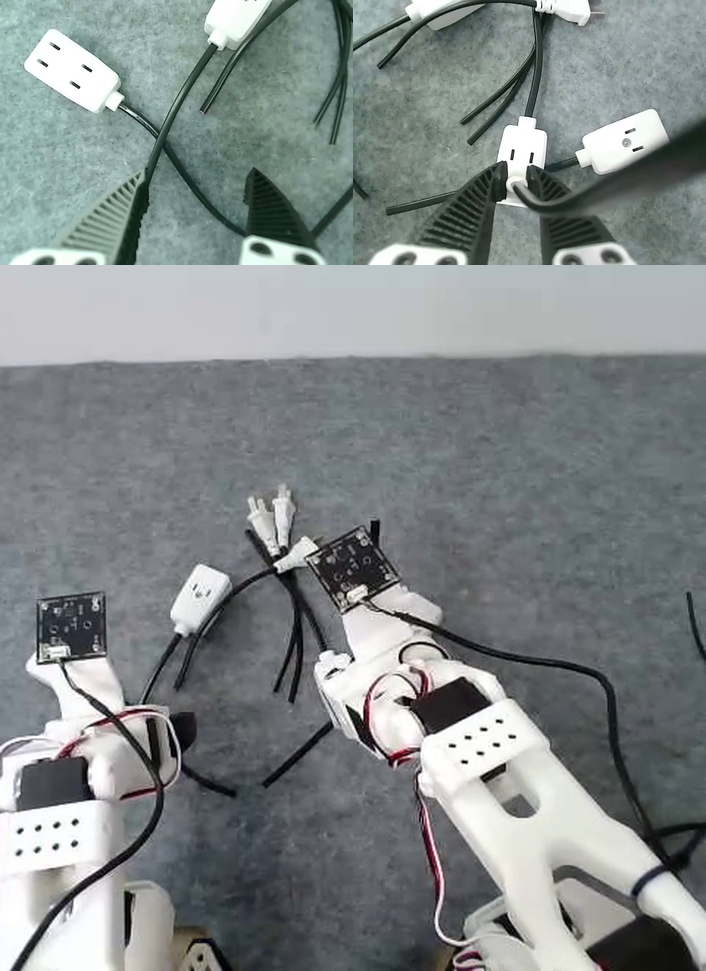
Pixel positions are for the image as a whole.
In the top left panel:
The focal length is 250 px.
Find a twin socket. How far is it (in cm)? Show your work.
Position in the image: (72, 68)
Edge pixels: (63, 95), (92, 54)
Apparent size = √((92 − 63)² + (95 − 54)²) = 50 px
Physical size ≈ 2.5 cm
Distance from the camera = focal length × physical size ÷ apparent size = 250 × 2.5 ÷ 50 = 12.5 cm
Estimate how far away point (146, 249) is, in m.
0.132
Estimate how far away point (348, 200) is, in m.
0.136
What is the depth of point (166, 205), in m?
0.134
